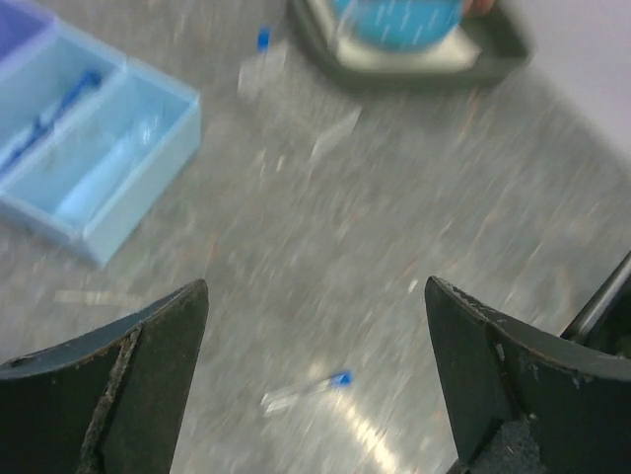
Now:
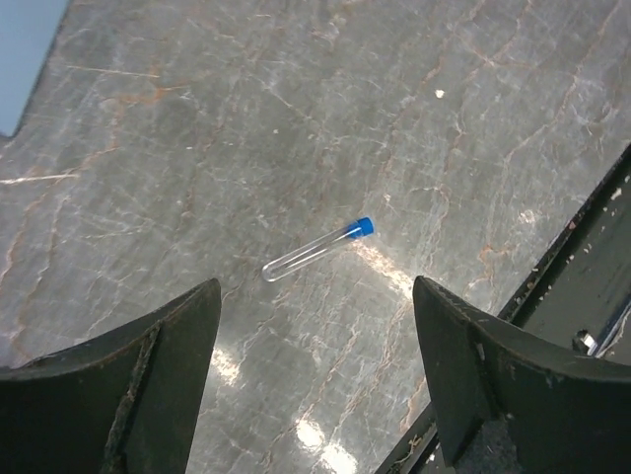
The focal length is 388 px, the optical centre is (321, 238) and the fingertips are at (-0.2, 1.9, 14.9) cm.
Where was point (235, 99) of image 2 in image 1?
[265, 266]
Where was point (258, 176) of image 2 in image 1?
[272, 324]
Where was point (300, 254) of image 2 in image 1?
[292, 392]
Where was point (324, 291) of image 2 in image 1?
[306, 428]
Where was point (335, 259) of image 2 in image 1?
[318, 402]
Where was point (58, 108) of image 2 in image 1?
[141, 250]
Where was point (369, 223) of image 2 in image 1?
[349, 376]
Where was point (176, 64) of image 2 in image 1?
[230, 235]
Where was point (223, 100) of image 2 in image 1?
[256, 265]
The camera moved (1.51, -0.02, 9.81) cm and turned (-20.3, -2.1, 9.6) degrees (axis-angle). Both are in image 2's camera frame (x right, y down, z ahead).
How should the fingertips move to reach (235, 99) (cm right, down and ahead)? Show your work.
In image 1: (265, 266)
Lens distortion: small
Without the rotation = (265, 266) rotated by (20.3, 2.1, -9.6) degrees = (272, 135)
Parallax in x = 272 − 235 = 37 px
Pixels from centre = 272 − 321 = -49 px
Depth = (focal length × move right − pixels from centre × move ahead) / parallax = (388 × 1.51 − (-49) × 9.81) / 37 = (585.88 − (-480.69)) / 37 = 1066.57 / 37 = 28.8 cm
Right of the camera = (x − centre x) × depth / focal length = (235 − 321) × 28.8 / 388 = -6.4 cm
Down from the camera = (y − centre y) × depth / focal length = (99 − 238) × 28.8 / 388 = -10.3 cm
From the fingertips = (right, down, depth) − fingertips = (-6.4, -10.3, 28.8) − (-0.2, 1.9, 14.9) = (-6.2, -12.2, 13.9) cm
Would the fingertips close on that exact spot? no
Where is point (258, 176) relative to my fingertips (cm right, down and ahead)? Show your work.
In image 1: (272, 324)
Lens distortion: small
Without the rotation = (272, 324) rotated by (20.3, 2.1, -9.6) degrees = (290, 191)
Parallax in x = 290 − 258 = 32 px
Pixels from centre = 290 − 321 = -31 px
Depth = (focal length × move right − pixels from centre × move ahead) / parallax = (388 × 1.51 − (-31) × 9.81) / 32 = (585.88 − (-304.11)) / 32 = 889.99 / 32 = 27.8 cm
Right of the camera = (x − centre x) × depth / focal length = (258 − 321) × 27.8 / 388 = -4.5 cm
Down from the camera = (y − centre y) × depth / focal length = (176 − 238) × 27.8 / 388 = -4.4 cm
From the fingertips = (right, down, depth) − fingertips = (-4.5, -4.4, 27.8) − (-0.2, 1.9, 14.9) = (-4.3, -6.3, 12.9) cm
Would the fingertips close on that exact spot? no
